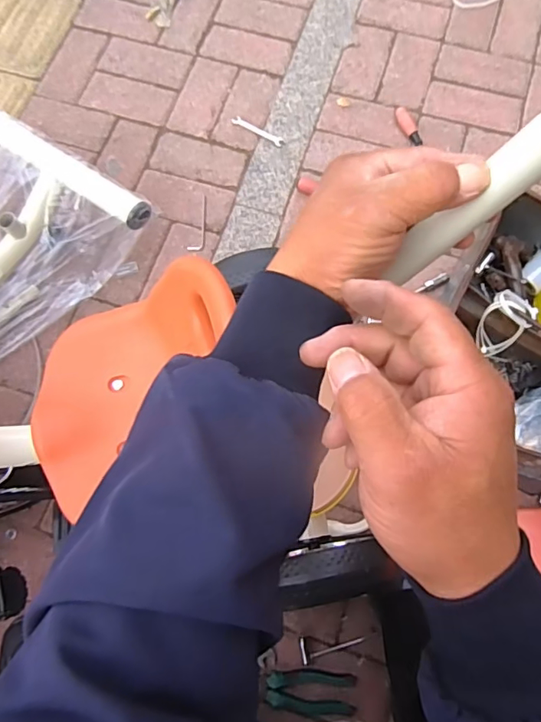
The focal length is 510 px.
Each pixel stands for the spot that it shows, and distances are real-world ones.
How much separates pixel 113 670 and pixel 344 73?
3.723ft

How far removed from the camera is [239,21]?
108.1cm

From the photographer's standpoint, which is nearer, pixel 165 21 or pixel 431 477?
pixel 431 477

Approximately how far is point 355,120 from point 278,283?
2.874 feet

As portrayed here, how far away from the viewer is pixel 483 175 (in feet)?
0.830

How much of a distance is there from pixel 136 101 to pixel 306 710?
1131 millimetres

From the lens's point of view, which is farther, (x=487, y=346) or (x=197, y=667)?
(x=487, y=346)

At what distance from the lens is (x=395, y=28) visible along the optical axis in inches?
42.67

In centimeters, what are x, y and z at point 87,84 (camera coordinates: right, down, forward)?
(-37.6, -56.9, 104.3)

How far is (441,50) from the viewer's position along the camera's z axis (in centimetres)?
106.6

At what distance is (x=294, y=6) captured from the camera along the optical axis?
43.20 inches

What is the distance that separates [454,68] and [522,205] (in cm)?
41.7

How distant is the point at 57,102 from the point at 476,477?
1129 millimetres

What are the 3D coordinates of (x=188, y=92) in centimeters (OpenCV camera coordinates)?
(-16.8, -55.2, 104.1)

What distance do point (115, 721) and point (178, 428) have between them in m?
0.125

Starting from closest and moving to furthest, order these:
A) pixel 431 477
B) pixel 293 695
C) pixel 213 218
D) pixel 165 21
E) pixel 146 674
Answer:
pixel 431 477 → pixel 146 674 → pixel 293 695 → pixel 213 218 → pixel 165 21

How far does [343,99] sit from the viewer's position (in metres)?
1.041

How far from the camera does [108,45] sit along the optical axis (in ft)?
3.495

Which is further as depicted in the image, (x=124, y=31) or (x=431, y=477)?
(x=124, y=31)

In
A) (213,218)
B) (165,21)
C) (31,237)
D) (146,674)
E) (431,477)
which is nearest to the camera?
(431,477)

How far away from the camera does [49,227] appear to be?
0.873 meters

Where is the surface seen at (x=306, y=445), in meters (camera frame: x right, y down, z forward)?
(0.019, 0.045, 0.269)

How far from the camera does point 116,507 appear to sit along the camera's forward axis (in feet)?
0.835
